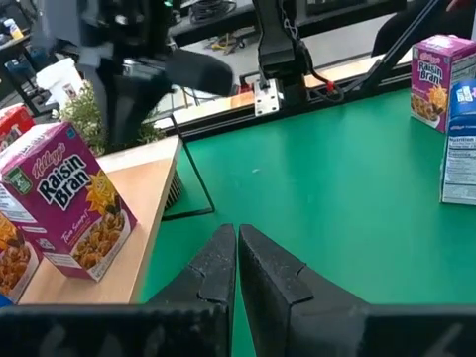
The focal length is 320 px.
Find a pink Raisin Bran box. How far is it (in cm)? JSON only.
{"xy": [44, 182], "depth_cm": 23.7}
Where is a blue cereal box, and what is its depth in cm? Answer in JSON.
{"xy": [474, 105], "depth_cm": 31.7}
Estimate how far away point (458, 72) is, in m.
0.423
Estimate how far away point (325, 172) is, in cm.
49.9
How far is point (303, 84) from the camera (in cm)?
63.9
